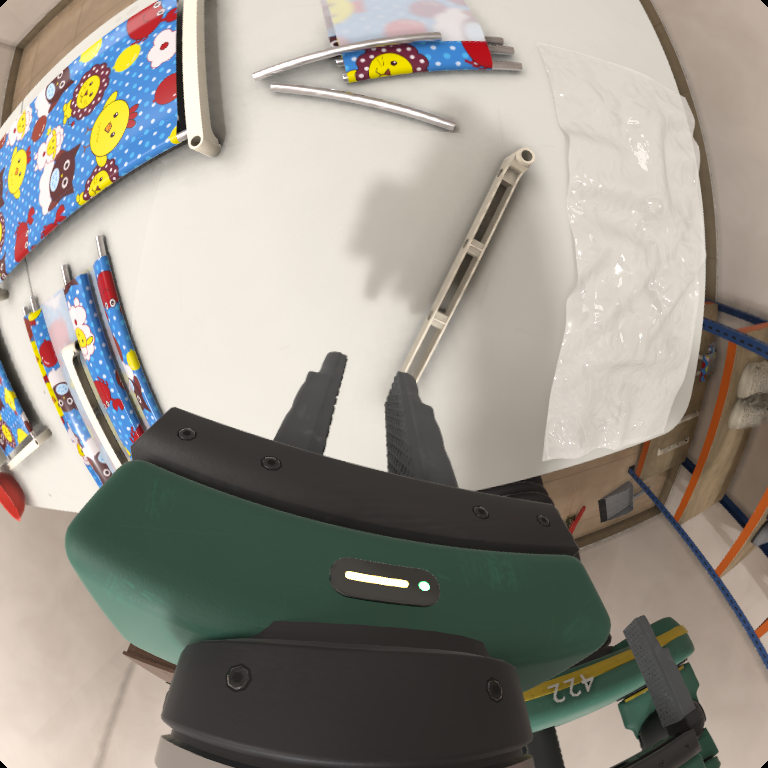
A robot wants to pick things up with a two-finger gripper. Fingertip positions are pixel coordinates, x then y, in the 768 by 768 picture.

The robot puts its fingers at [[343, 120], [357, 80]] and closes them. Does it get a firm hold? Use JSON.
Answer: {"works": false, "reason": "blocked"}

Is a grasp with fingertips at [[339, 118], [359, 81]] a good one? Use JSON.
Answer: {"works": false, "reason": "blocked"}

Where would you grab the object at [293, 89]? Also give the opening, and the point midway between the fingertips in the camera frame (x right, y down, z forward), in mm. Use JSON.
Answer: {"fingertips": [[355, 115], [366, 88]], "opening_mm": 30, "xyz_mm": [-19, -240, 202]}

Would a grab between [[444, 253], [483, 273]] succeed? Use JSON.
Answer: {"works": true}

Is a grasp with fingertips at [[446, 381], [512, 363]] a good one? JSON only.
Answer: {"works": false, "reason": "misses"}

